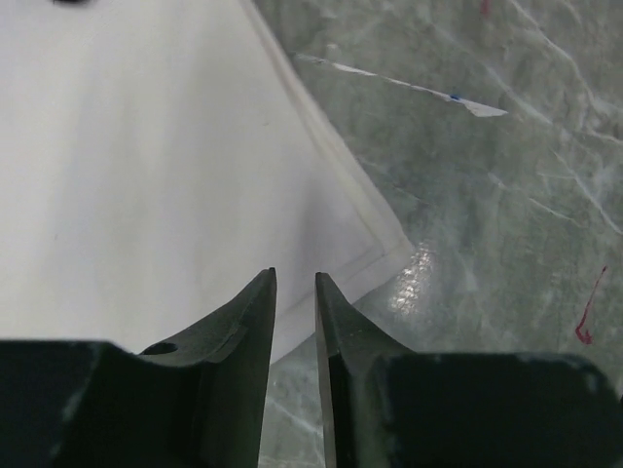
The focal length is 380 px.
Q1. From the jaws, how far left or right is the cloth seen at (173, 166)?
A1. About 6.5 cm left.

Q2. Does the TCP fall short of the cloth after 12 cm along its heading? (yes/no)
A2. No

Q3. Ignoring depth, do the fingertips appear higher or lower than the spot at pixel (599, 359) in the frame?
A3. The fingertips are higher in the frame.

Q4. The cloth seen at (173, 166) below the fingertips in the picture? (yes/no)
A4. No.

